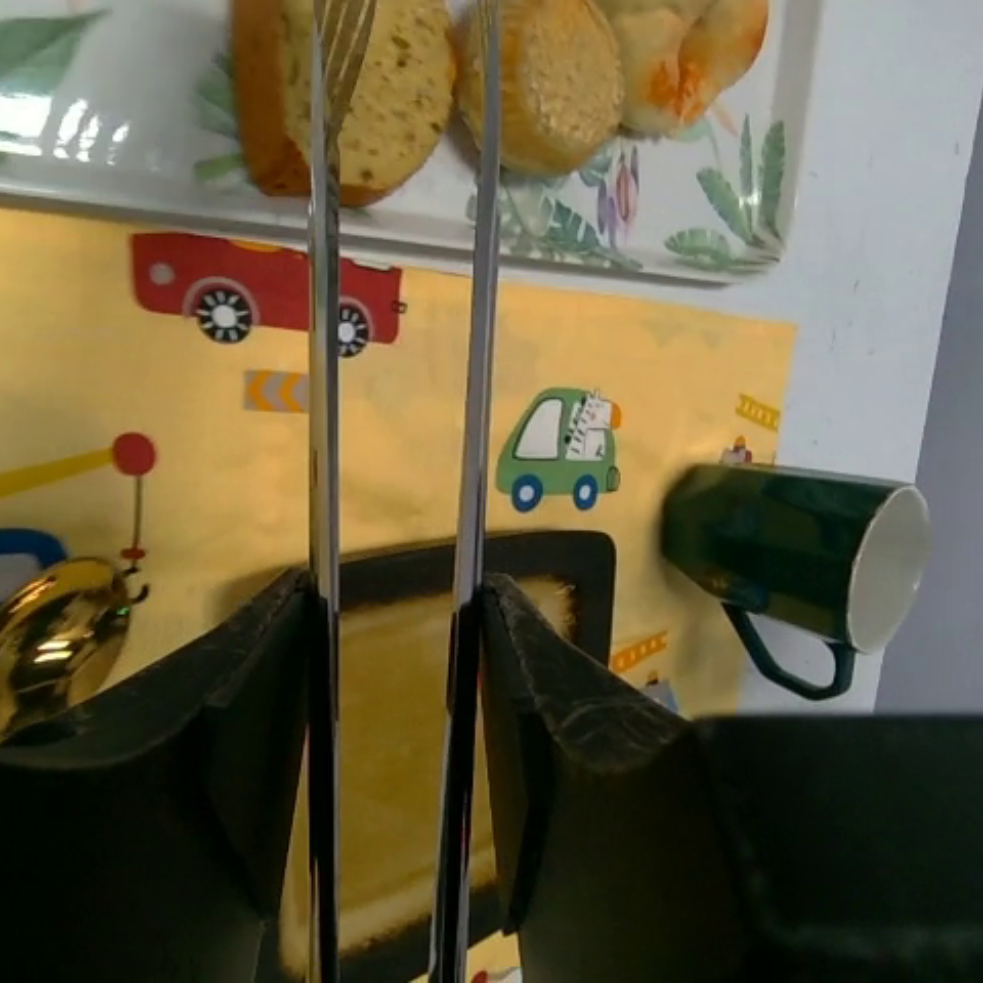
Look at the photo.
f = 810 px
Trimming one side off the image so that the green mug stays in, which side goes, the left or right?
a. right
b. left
b
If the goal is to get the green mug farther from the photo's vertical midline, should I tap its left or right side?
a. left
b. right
a
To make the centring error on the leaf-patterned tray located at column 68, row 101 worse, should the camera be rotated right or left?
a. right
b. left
a
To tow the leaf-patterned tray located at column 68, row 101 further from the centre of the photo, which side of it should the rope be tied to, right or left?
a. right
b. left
b
